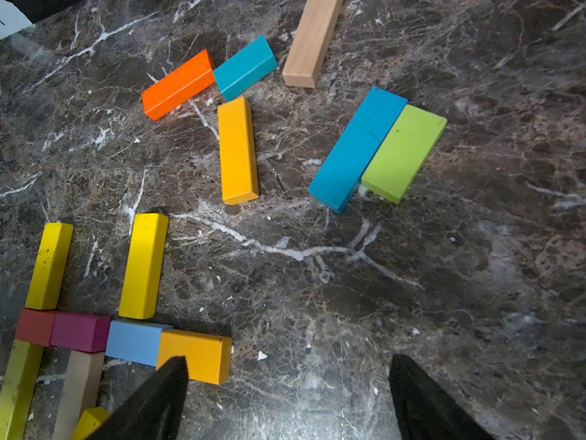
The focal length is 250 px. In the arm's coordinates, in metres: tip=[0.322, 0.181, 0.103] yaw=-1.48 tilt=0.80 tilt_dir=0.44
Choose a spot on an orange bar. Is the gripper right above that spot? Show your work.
Orange bar: pixel (191, 78)
Going straight down, the gripper lands at: (327, 336)
Offset right in the image ≈ -0.128 m
Offset up in the image ≈ 0.233 m
Image right, in the arm's axes = (cos(yaw), sin(yaw)) = (cos(-1.48), sin(-1.48)) = (0.091, -0.996)
Image up, in the arm's axes = (-sin(yaw), cos(yaw)) = (0.996, 0.091)
Move = offset right · image right + offset up · image up = -0.128 · (0.091, -0.996) + 0.233 · (0.996, 0.091) = (0.220, 0.149) m
Target = tip + move = (0.322, 0.181) + (0.220, 0.149) = (0.542, 0.330) m
Length of the move = √(0.220² + 0.149²) = 0.266 m
Lined up (within 0.02 m)? 0.266 ≥ 0.02, so no
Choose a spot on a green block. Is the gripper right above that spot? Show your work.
Green block: pixel (418, 127)
Going straight down, the gripper lands at: (327, 336)
Offset right in the image ≈ 0.073 m
Offset up in the image ≈ 0.133 m
Image right, in the arm's axes = (cos(yaw), sin(yaw)) = (cos(-1.48), sin(-1.48)) = (0.091, -0.996)
Image up, in the arm's axes = (-sin(yaw), cos(yaw)) = (0.996, 0.091)
Move = offset right · image right + offset up · image up = 0.073 · (0.091, -0.996) + 0.133 · (0.996, 0.091) = (0.139, -0.061) m
Target = tip + move = (0.322, 0.181) + (0.139, -0.061) = (0.461, 0.120) m
Length of the move = √(0.139² + (-0.061)²) = 0.152 m
Lined up (within 0.02 m)? 0.152 ≥ 0.02, so no
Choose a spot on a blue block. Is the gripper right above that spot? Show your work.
Blue block: pixel (333, 187)
Going straight down, the gripper lands at: (327, 336)
Offset right in the image ≈ 0.012 m
Offset up in the image ≈ 0.099 m
Image right, in the arm's axes = (cos(yaw), sin(yaw)) = (cos(-1.48), sin(-1.48)) = (0.091, -0.996)
Image up, in the arm's axes = (-sin(yaw), cos(yaw)) = (0.996, 0.091)
Move = offset right · image right + offset up · image up = 0.012 · (0.091, -0.996) + 0.099 · (0.996, 0.091) = (0.100, -0.003) m
Target = tip + move = (0.322, 0.181) + (0.100, -0.003) = (0.422, 0.178) m
Length of the move = √(0.100² + (-0.003)²) = 0.100 m
Lined up (within 0.02 m)? 0.100 ≥ 0.02, so no
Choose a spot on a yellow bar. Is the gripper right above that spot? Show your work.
Yellow bar: pixel (143, 275)
Going straight down, the gripper lands at: (327, 336)
Offset right in the image ≈ -0.164 m
Offset up in the image ≈ 0.043 m
Image right, in the arm's axes = (cos(yaw), sin(yaw)) = (cos(-1.48), sin(-1.48)) = (0.091, -0.996)
Image up, in the arm's axes = (-sin(yaw), cos(yaw)) = (0.996, 0.091)
Move = offset right · image right + offset up · image up = -0.164 · (0.091, -0.996) + 0.043 · (0.996, 0.091) = (0.028, 0.167) m
Target = tip + move = (0.322, 0.181) + (0.028, 0.167) = (0.350, 0.348) m
Length of the move = √(0.028² + 0.167²) = 0.169 m
Lined up (within 0.02 m)? 0.169 ≥ 0.02, so no
